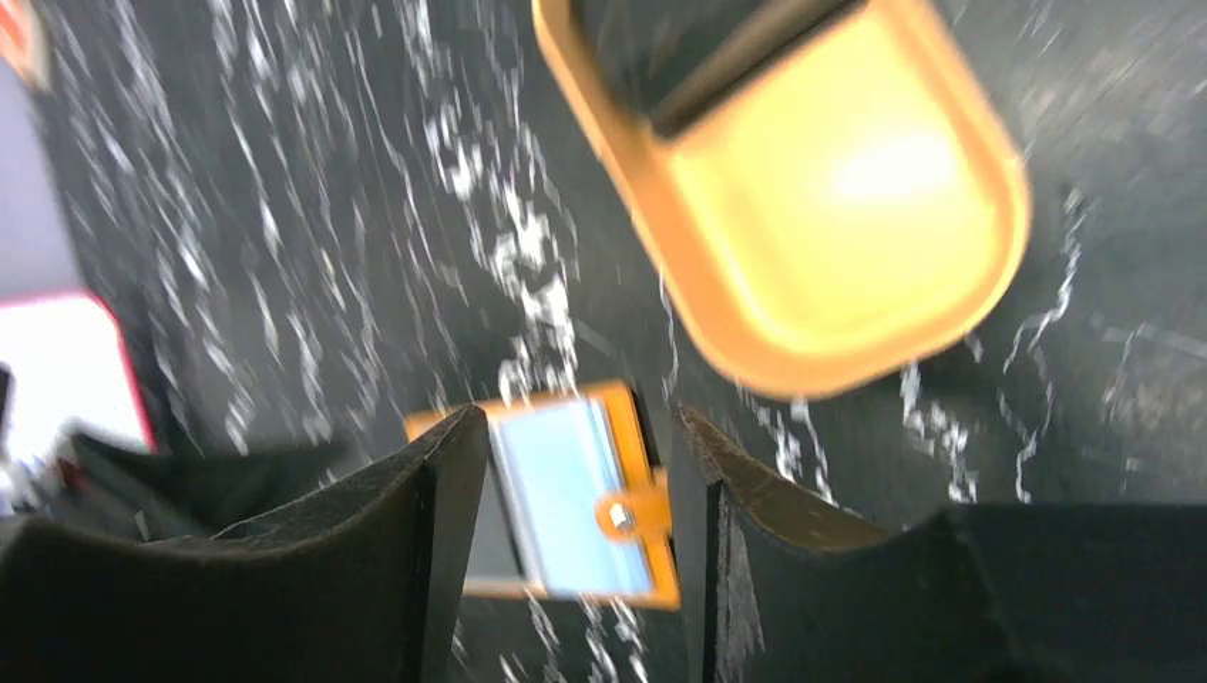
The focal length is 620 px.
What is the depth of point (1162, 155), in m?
0.17
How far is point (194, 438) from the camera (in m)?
0.55
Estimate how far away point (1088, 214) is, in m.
0.18
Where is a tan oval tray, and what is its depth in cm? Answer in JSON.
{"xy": [831, 202], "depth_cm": 21.8}
